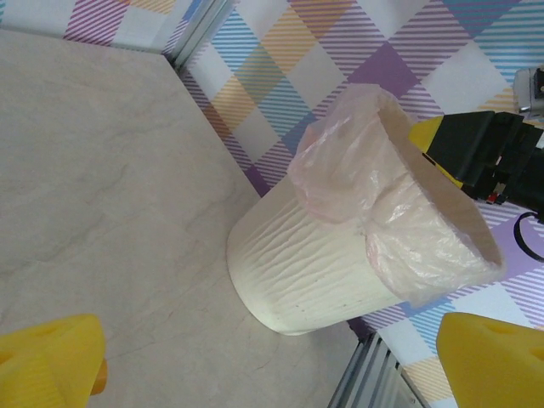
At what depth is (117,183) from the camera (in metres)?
0.454

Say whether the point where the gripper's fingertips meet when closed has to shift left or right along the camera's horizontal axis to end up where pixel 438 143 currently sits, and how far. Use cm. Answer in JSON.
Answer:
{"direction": "right", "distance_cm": 14.8}

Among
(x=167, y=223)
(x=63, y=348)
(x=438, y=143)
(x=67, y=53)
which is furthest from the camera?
(x=67, y=53)

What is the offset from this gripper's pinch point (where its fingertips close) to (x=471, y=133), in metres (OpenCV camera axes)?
(0.168, -0.095, 0.181)

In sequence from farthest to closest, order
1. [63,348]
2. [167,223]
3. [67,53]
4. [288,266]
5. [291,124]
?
[291,124] → [67,53] → [167,223] → [288,266] → [63,348]

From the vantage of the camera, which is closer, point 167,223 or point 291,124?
point 167,223

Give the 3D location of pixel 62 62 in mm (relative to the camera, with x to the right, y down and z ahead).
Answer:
(-311, -217, 502)

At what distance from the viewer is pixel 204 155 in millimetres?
616

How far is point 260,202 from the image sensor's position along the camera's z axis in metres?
0.502

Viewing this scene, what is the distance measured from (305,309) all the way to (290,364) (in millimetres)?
109

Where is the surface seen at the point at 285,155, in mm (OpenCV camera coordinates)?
(38, -104, 697)

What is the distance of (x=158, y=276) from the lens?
16.59 inches

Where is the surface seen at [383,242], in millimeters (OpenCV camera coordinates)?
(119, 38, 340)

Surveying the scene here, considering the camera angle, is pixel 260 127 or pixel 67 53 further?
pixel 260 127

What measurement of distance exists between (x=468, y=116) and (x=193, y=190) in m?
0.399

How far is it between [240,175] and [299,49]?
26.3 centimetres

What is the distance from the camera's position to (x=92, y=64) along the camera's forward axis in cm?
54.4

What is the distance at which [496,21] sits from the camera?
47.3 centimetres

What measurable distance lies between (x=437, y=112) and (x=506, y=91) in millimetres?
94

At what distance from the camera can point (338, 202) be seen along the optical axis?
36.0cm

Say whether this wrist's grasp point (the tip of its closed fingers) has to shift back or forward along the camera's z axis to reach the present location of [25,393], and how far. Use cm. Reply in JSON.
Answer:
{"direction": "back", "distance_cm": 2.8}

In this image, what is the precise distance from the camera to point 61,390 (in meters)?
0.075

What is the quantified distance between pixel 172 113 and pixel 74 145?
0.712 ft

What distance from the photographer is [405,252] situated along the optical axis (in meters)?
0.334

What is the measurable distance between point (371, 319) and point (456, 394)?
0.653 m

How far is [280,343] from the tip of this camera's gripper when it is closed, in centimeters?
43.9
